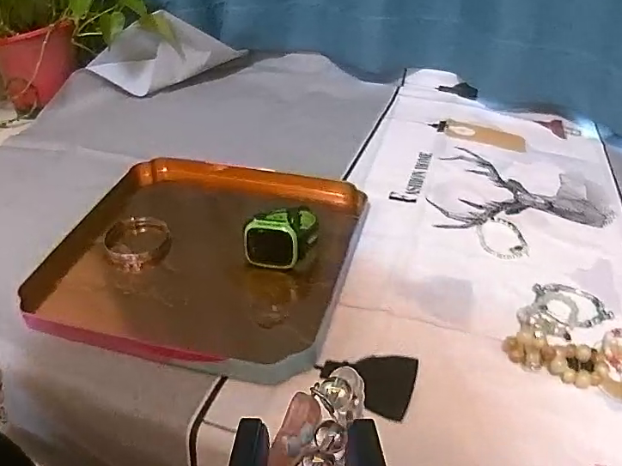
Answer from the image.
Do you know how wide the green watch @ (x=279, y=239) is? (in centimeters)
roughly 5.9 cm
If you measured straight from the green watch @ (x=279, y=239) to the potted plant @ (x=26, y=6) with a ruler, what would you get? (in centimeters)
Best guess: 58.8 cm.
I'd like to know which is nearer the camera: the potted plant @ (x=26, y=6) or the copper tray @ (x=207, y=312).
The copper tray is closer.
